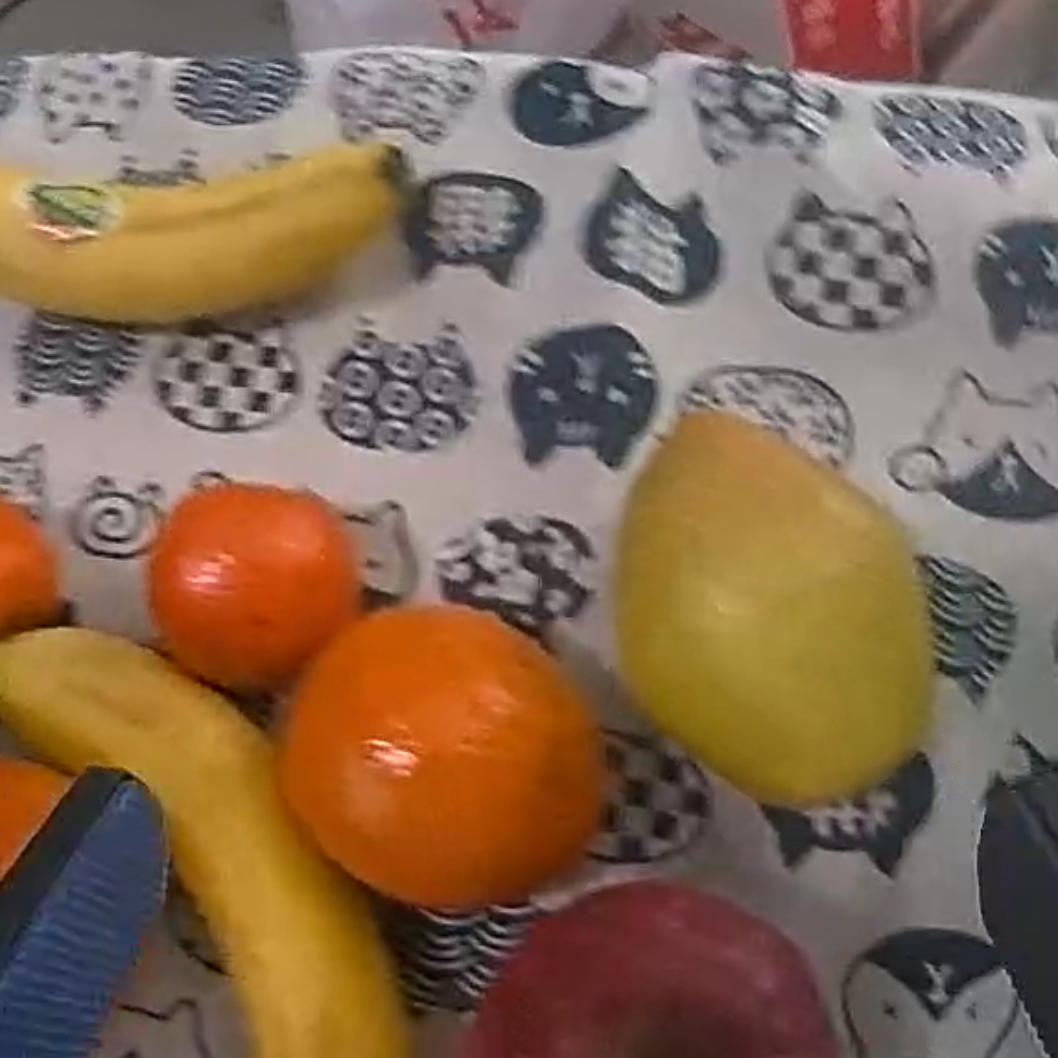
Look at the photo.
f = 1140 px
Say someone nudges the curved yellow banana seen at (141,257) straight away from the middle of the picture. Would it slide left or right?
left
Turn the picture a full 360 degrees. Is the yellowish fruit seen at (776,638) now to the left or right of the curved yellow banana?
right
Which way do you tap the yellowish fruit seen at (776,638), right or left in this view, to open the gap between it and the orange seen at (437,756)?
right
